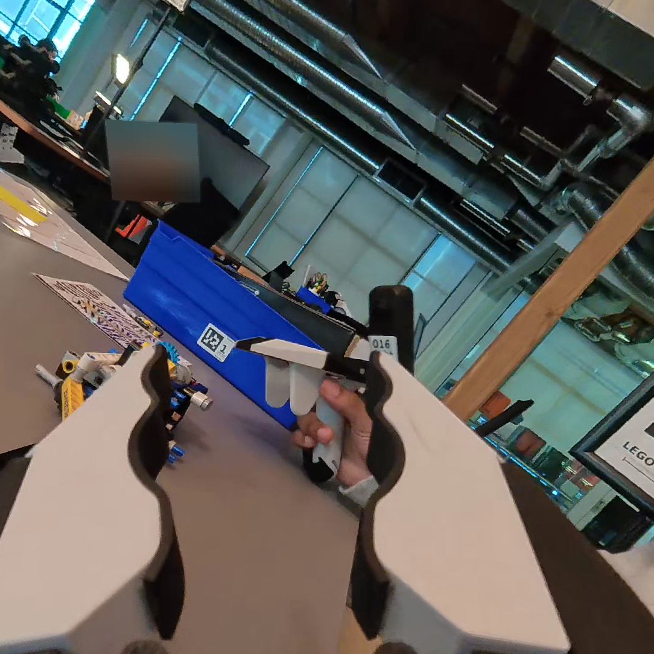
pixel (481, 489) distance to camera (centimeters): 8.4
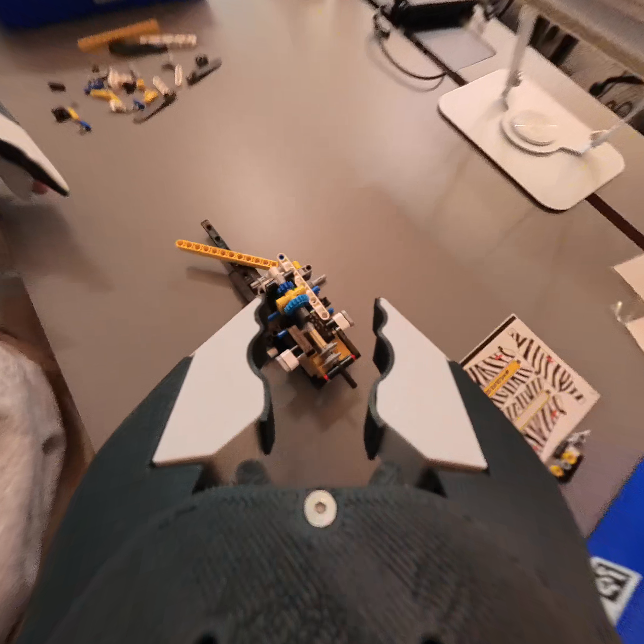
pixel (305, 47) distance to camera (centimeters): 39.1
